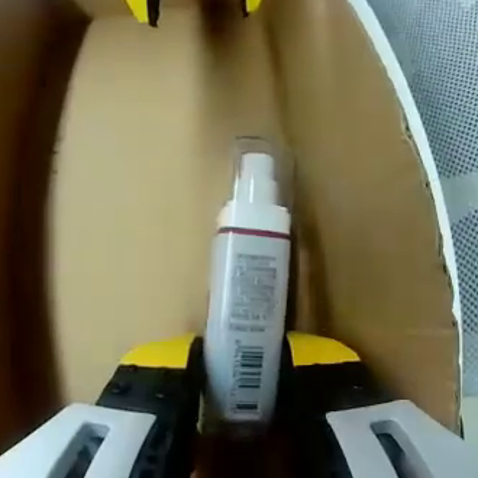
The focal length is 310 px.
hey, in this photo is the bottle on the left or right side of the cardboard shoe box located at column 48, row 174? right
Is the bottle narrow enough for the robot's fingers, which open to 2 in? yes
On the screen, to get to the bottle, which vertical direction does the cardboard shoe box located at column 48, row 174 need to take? down
